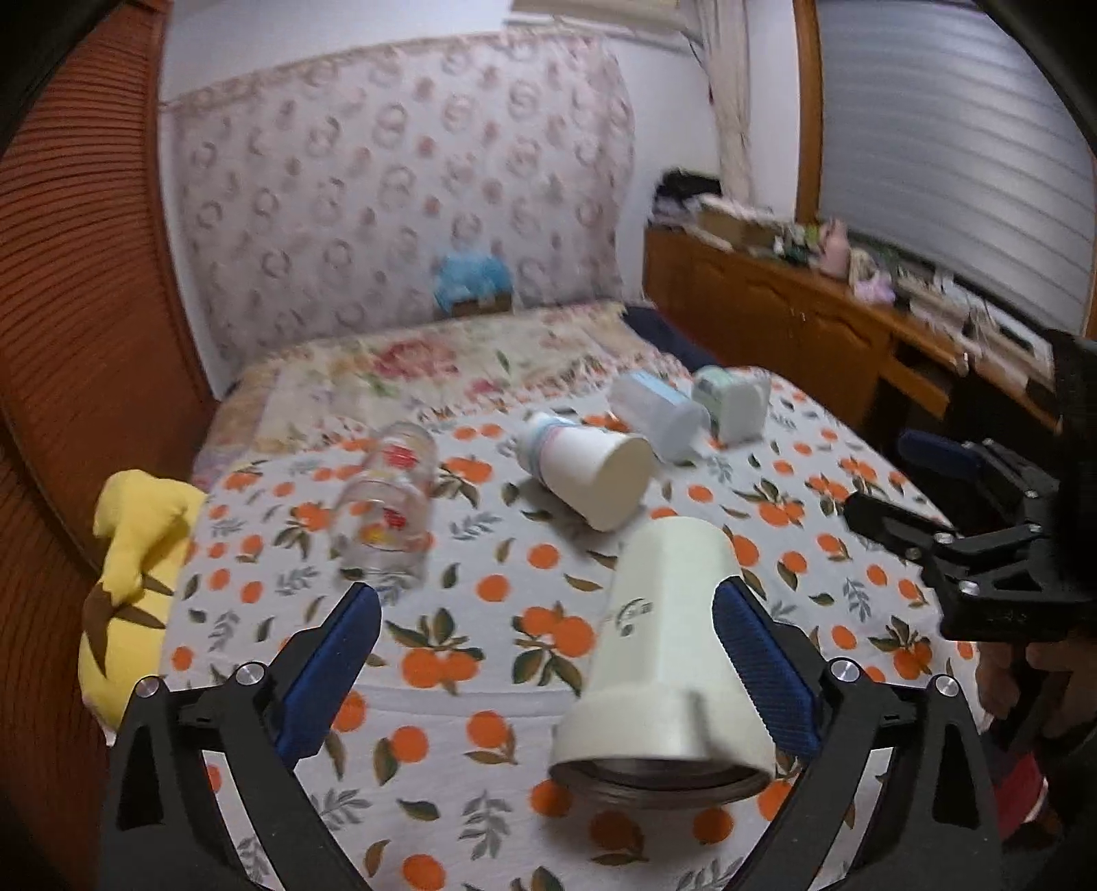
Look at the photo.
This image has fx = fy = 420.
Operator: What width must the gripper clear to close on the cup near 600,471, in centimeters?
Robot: around 5.6 centimetres
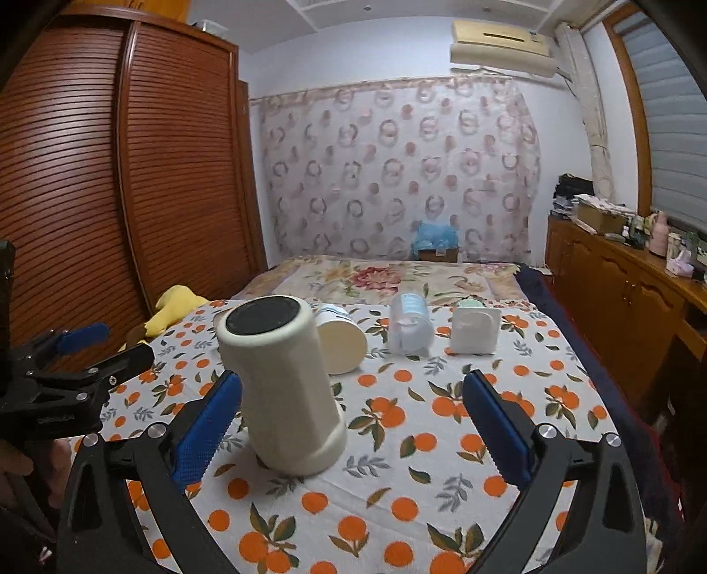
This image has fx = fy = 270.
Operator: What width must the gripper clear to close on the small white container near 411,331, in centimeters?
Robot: around 5.3 centimetres
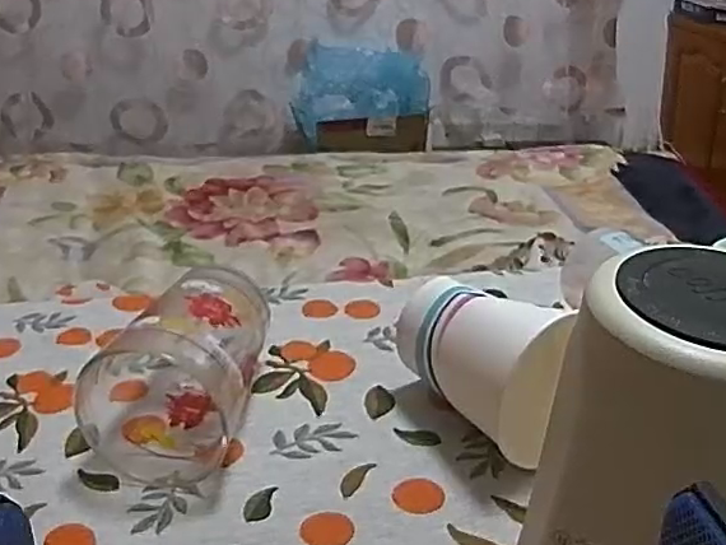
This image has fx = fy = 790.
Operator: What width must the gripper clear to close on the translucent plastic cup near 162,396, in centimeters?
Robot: around 6.2 centimetres
